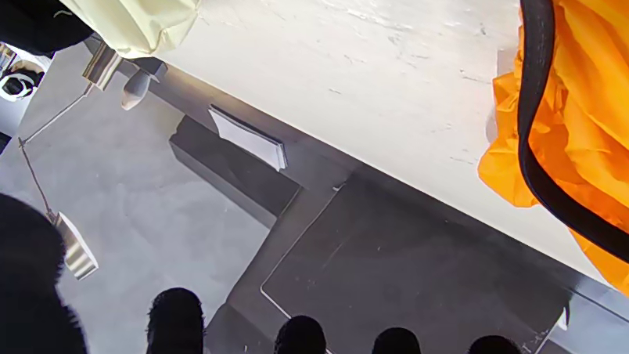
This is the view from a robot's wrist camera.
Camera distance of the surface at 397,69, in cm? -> 28.9 centimetres
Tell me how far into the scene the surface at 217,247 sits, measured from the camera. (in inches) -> 27.0 inches
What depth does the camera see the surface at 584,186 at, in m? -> 0.194 metres
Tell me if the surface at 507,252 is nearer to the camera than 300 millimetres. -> no
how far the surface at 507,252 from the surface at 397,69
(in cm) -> 28.8 centimetres
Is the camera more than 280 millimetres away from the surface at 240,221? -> yes
